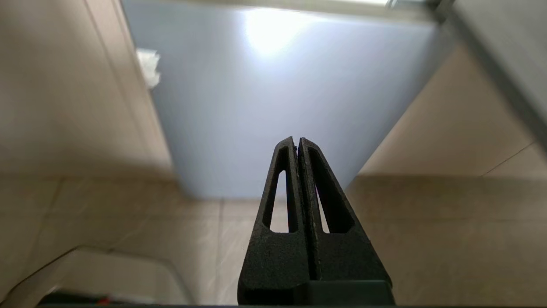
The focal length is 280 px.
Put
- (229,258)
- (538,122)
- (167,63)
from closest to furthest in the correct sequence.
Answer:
(538,122) < (167,63) < (229,258)

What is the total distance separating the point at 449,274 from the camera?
3.474 ft

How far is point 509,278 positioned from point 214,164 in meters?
1.191

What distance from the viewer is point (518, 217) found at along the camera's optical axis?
1.217m

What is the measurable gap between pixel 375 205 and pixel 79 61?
1.102 meters

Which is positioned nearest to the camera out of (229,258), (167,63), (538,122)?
(538,122)

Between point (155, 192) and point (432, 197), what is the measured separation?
1160 millimetres

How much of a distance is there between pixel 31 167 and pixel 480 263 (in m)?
1.717

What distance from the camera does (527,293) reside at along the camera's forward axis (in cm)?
105.1

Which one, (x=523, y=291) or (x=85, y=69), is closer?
(x=85, y=69)

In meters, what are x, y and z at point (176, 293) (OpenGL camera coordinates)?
(-0.244, -0.351, -0.709)

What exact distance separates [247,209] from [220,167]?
28.7 centimetres

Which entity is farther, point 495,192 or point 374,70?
point 495,192

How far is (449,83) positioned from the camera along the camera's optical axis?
75.1cm

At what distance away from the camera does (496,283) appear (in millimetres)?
1061

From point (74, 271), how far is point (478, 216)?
146.1 cm

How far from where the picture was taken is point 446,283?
1040 mm

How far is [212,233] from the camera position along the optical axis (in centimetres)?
105.5

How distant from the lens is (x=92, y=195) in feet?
3.553

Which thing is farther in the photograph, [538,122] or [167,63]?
[167,63]

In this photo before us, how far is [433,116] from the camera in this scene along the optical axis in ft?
2.843

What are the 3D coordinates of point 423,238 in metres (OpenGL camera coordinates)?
(0.597, -0.339, -1.125)

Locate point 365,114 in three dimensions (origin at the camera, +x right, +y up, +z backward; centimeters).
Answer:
(23.3, 10.0, -71.9)
